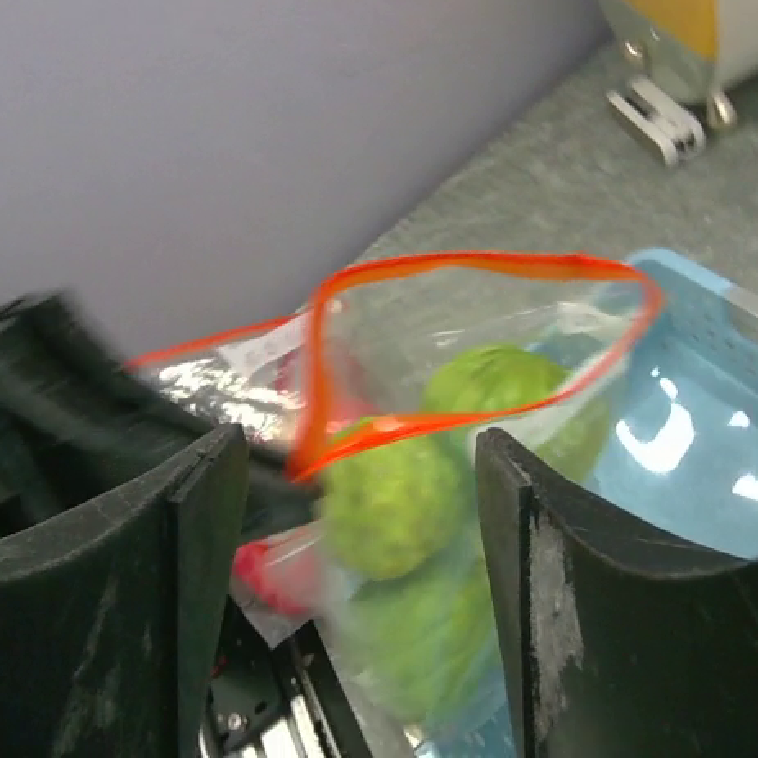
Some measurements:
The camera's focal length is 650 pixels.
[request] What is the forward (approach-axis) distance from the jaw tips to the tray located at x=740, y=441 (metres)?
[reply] 0.133
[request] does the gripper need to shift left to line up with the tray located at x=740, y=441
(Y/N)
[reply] N
